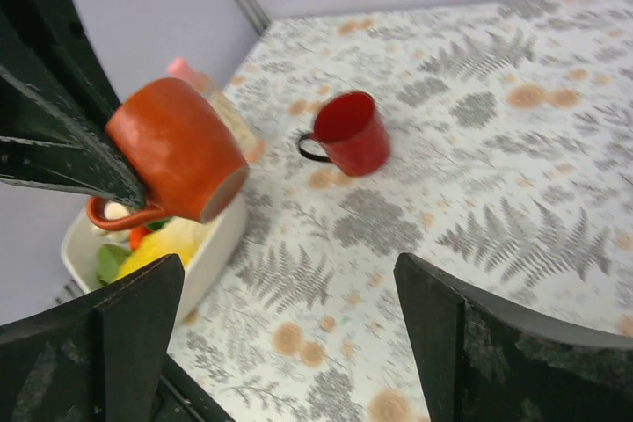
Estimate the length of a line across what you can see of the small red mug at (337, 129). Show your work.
Actual size: about 10.9 cm
Endpoints: (327, 103), (357, 176)
Size in the image = sqrt((357 - 327)^2 + (176 - 103)^2) = 79 px
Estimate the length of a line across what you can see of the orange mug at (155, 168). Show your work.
Actual size: about 6.2 cm
Endpoints: (111, 118), (204, 223)
Size in the image = sqrt((204 - 111)^2 + (223 - 118)^2) = 140 px
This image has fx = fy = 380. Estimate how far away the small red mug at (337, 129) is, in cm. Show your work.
Distance from the camera = focal length * actual size / size in the image = 380 * 10.9 / 79 = 52.4 cm
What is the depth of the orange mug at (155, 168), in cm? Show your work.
Distance from the camera = focal length * actual size / size in the image = 380 * 6.2 / 140 = 16.8 cm
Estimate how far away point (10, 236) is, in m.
0.691
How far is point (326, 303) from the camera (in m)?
0.471
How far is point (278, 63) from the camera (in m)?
0.797
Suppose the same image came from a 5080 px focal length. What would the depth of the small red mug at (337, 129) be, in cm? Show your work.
Distance from the camera = focal length * actual size / size in the image = 5080 * 10.9 / 79 = 700.9 cm
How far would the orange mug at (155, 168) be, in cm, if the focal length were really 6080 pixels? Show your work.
Distance from the camera = focal length * actual size / size in the image = 6080 * 6.2 / 140 = 269.3 cm
